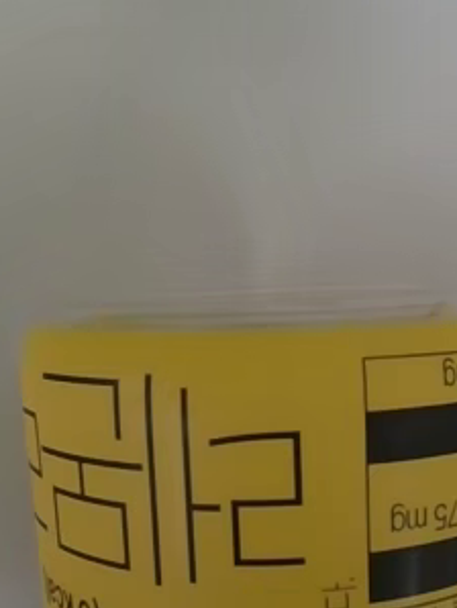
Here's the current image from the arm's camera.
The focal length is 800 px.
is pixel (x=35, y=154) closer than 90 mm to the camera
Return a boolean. false
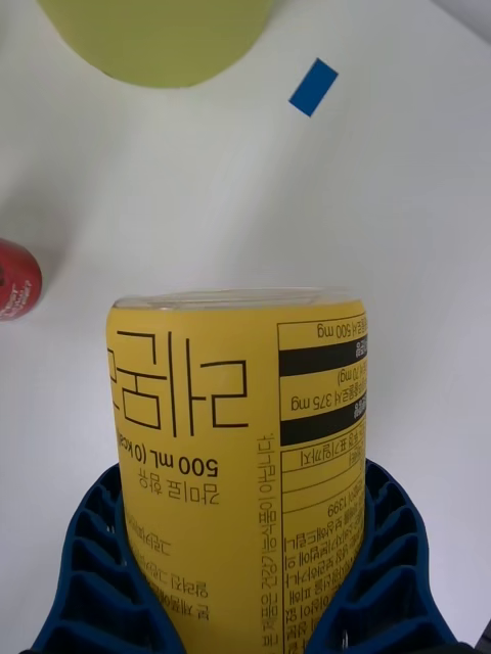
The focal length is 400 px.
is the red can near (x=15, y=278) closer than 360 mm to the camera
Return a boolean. true
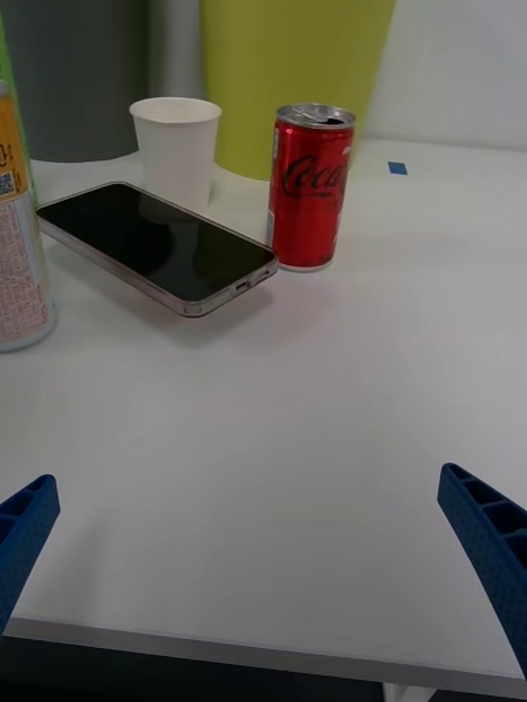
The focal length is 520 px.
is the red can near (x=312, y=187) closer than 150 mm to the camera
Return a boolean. false
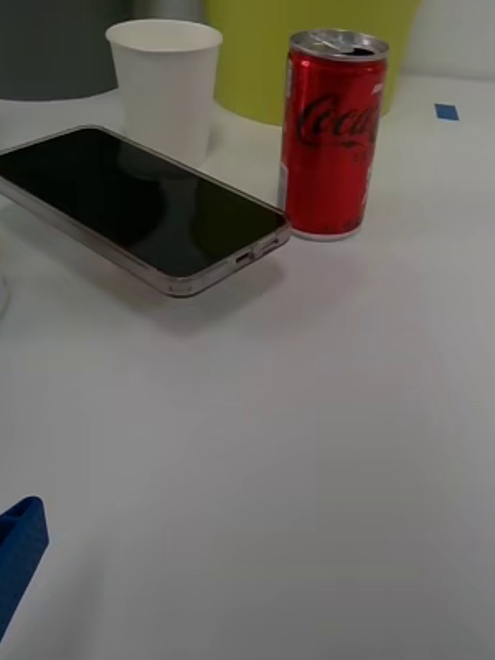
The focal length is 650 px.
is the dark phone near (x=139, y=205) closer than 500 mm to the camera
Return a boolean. true
